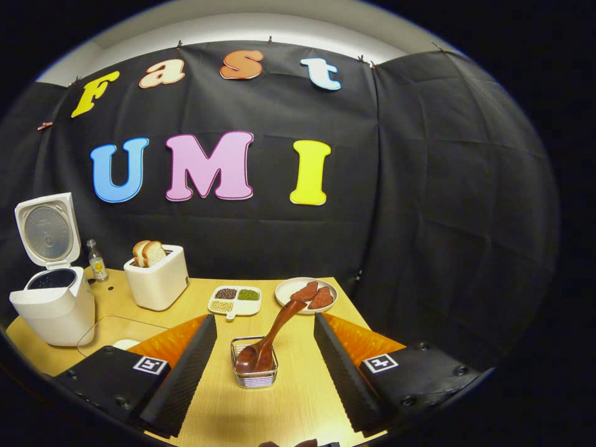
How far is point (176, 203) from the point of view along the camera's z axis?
0.694 metres

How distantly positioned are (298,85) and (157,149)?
719 millimetres

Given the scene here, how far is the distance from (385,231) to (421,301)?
41.0 cm

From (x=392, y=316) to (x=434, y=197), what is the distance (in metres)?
0.626

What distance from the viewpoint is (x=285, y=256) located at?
86.3cm

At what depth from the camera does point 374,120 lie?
874 millimetres

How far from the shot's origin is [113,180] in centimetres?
57.1

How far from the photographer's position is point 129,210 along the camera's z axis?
63.0cm

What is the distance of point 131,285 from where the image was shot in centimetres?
40.0

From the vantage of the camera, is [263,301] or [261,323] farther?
[263,301]

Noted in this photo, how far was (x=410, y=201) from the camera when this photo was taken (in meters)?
0.784

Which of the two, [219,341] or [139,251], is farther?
[139,251]

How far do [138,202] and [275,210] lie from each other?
597 millimetres

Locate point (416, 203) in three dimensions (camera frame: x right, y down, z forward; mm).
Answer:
(519, -97, 758)

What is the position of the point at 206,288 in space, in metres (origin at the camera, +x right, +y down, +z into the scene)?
(-0.317, 0.263, 0.621)

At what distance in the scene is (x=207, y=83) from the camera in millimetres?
614

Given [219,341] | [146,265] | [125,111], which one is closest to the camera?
[219,341]

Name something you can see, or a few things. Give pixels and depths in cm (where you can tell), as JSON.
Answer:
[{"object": "toaster", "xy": [157, 282], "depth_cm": 42.4}, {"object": "divided dish", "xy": [234, 299], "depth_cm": 56.1}, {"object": "plate", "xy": [287, 290], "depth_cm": 64.2}, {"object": "pale wooden table", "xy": [295, 397]}, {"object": "wire chopstick holder", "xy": [254, 371]}, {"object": "wooden spoon", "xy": [273, 335], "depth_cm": 30.0}]
